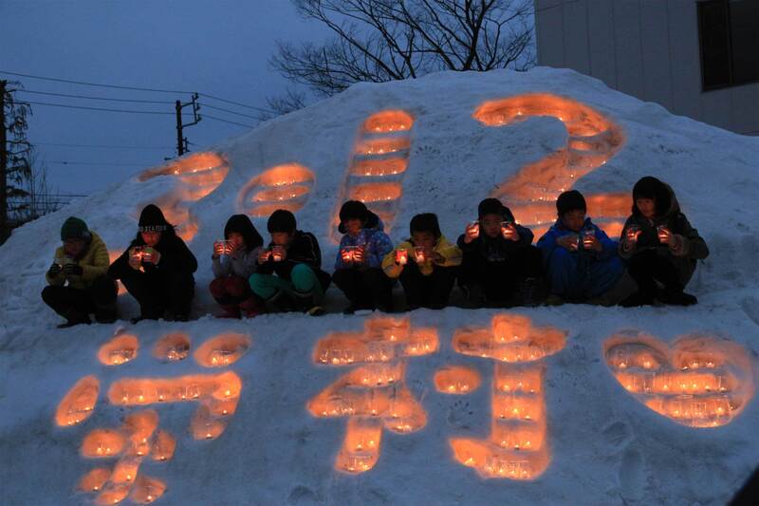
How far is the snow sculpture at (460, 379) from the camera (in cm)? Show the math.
Opposite edges: (433, 379), (480, 379)
Physical size ~ 28.4 cm
Apparent size = 480 - 433 = 47 px
Focal length ~ 790 px
Distance from the camera = focal length * physical size / apparent size = 790 * 28.4 / 47 = 477.4 cm
